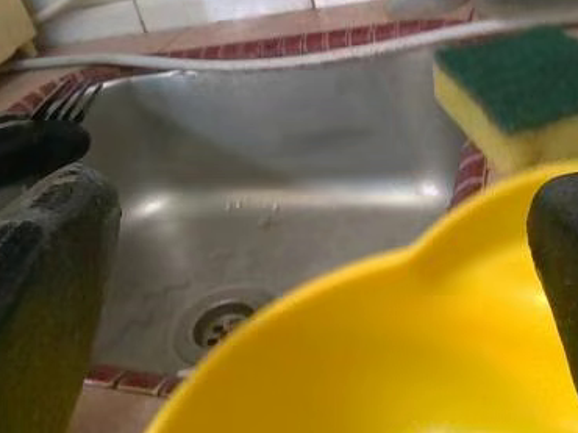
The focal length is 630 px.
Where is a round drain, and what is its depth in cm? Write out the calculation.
Position in the image: (217, 311)
Edges: (175, 349), (251, 286)
Apparent size = sqrt((251 - 175)^2 + (349 - 286)^2) = 99 px
True size: about 7.9 cm
Depth = focal length * true size / apparent size = 630 * 7.9 / 99 = 50.3 cm
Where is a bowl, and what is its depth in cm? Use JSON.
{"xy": [405, 413], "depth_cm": 13.6}
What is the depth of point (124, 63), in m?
0.582
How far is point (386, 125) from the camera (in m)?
0.504
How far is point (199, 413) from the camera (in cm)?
12.8
